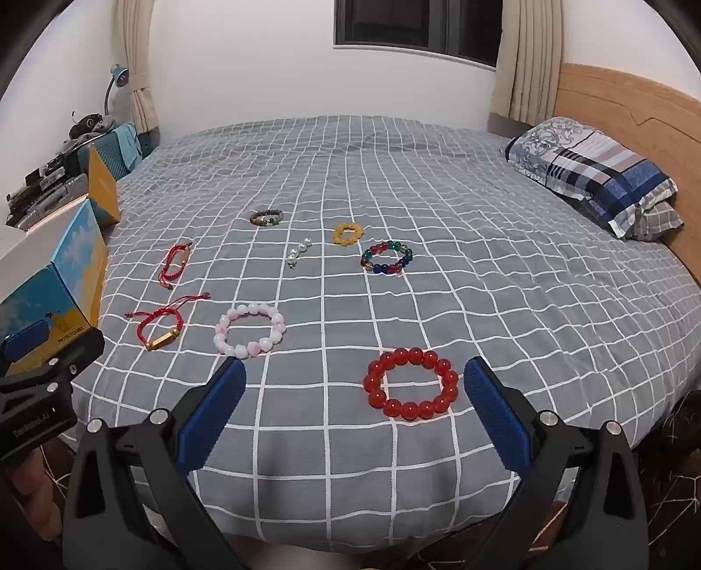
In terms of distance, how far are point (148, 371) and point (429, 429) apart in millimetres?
254

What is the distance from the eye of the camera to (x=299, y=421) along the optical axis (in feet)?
0.563

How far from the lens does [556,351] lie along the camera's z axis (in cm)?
21.7

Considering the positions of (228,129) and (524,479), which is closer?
(524,479)

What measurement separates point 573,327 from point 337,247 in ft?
1.059

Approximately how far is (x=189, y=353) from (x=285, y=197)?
1.236 feet

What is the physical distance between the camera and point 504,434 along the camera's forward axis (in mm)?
70

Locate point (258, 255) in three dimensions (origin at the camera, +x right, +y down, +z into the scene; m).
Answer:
(-0.130, -0.039, 0.335)

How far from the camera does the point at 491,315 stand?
268mm

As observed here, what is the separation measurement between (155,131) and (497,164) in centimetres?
165.7

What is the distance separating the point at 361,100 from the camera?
1.028 metres

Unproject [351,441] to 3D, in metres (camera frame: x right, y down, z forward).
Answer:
(-0.005, 0.108, 0.165)

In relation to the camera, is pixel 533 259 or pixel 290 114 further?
pixel 290 114

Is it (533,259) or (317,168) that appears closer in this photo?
(533,259)

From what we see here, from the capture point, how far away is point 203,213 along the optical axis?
444mm

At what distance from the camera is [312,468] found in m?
0.149

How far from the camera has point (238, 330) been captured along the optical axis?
0.245 meters
